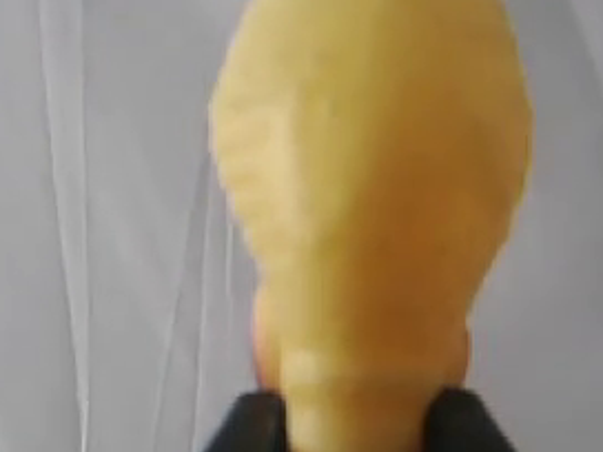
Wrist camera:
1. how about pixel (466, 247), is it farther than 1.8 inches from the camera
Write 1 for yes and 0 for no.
1
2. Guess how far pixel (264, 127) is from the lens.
4.1 inches
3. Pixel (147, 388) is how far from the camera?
17.6 inches
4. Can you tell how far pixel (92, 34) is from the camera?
17.8 inches
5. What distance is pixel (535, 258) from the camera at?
16.3 inches
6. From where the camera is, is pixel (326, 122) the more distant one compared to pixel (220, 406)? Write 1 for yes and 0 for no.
0
